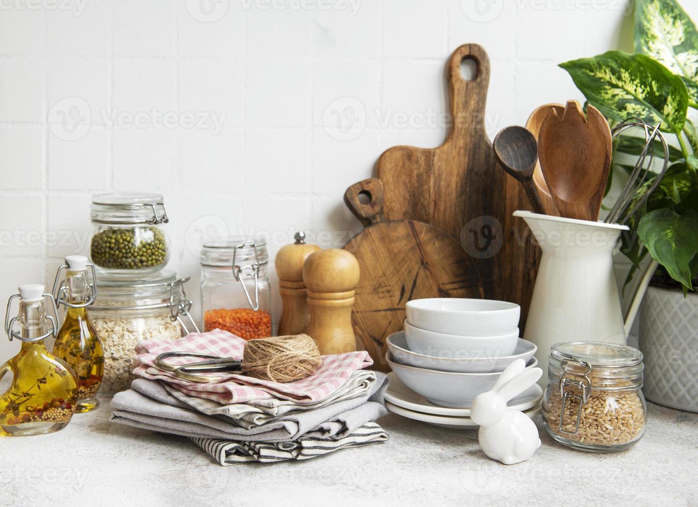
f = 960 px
By my estimate, the gray linen towel located at column 224, row 429 is 1038 mm from the camera.
The pink checkered towel located at column 238, row 382 appears at a camera distance of 1074 mm.
The depth of the white ceramic pitcher located at column 574, row 284 is 1193 mm.
Out of the white plate located at column 427, row 407 and the spot at column 0, row 223, the one further from the camera is the spot at column 0, row 223.
The oil bottle located at column 79, row 329 sits 1188 mm from the camera.
The distance from the camera to the spot at column 248, row 115 is 1349 mm.
